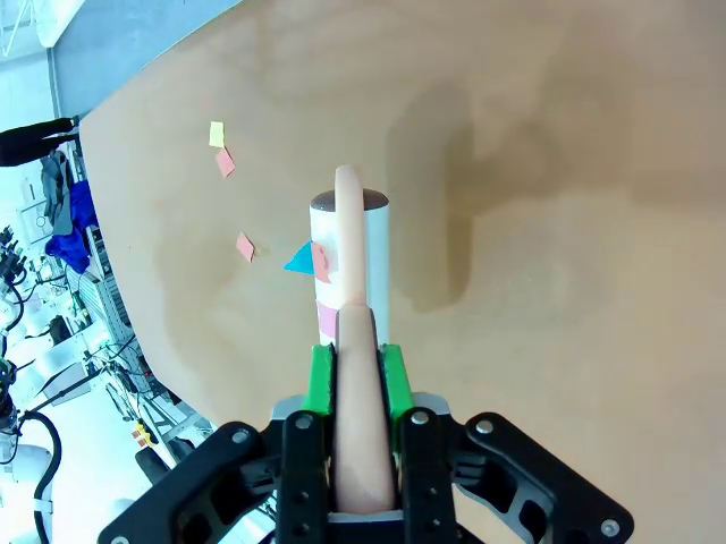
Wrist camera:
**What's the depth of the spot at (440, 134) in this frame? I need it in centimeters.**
22.1 centimeters.

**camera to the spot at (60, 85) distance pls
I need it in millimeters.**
3387 millimeters.

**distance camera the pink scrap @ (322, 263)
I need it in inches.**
7.1 inches.

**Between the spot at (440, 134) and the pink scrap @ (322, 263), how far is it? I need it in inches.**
4.1 inches.

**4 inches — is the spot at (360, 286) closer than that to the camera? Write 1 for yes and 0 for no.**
0

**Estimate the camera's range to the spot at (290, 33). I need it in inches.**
10.1 inches.

